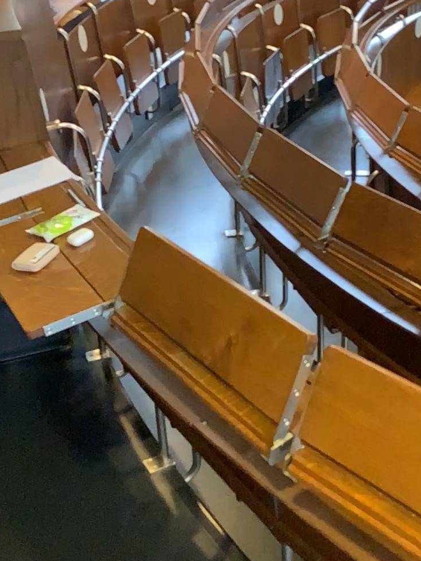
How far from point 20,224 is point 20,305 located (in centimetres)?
38

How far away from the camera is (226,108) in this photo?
3316 millimetres

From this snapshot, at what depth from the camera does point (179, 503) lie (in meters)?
2.52

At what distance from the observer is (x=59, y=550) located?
7.76 ft

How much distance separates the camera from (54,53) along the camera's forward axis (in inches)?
172

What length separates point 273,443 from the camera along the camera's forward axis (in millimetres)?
1514

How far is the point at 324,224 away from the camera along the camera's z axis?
2.61 meters

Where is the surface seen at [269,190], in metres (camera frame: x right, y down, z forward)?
(0.19, -0.30, 2.98)

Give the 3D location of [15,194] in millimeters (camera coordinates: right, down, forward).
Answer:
(-535, -238, 2512)

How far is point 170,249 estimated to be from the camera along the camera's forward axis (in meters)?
1.82

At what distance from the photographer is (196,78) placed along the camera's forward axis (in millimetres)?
3694

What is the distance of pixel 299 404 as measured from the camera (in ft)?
4.83

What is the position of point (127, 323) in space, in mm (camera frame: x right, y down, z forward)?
(-175, 90, 1935)
